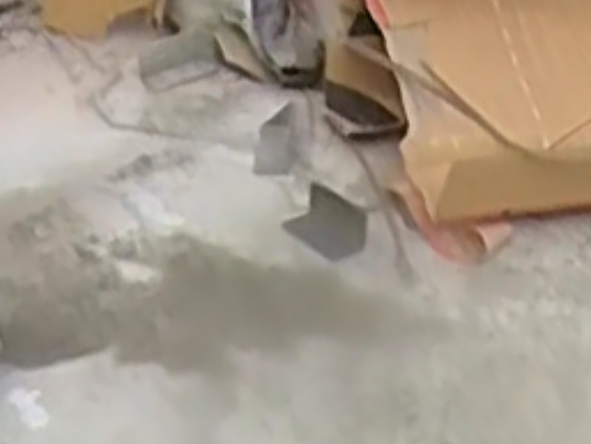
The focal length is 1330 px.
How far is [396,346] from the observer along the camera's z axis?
115.6 cm

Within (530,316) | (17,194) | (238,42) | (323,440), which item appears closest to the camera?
(323,440)

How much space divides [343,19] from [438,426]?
57.1cm

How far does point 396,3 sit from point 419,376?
49.1cm

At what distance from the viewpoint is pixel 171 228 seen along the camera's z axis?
1331mm

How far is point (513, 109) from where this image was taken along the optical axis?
4.700ft

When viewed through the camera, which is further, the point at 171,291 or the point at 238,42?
the point at 238,42

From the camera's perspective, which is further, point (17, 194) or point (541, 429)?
point (17, 194)

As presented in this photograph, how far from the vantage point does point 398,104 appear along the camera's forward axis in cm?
141.8

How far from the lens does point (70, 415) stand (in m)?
1.11

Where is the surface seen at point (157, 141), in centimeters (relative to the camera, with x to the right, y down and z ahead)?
(-15.1, -8.8, 147.9)

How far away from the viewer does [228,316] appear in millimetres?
1201

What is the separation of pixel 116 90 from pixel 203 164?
172mm

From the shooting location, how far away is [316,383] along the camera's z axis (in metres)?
1.12

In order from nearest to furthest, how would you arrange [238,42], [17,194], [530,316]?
1. [530,316]
2. [17,194]
3. [238,42]

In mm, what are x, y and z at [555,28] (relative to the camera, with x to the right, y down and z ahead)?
(284, -211, 1446)

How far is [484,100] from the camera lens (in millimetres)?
1436

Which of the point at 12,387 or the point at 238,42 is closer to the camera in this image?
the point at 12,387

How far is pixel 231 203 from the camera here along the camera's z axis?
1.36m

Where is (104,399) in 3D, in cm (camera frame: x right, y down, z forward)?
(-16.0, 14.9, 112.5)

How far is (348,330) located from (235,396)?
0.13m

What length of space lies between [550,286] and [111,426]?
1.411 feet

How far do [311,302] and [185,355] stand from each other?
12.7 cm
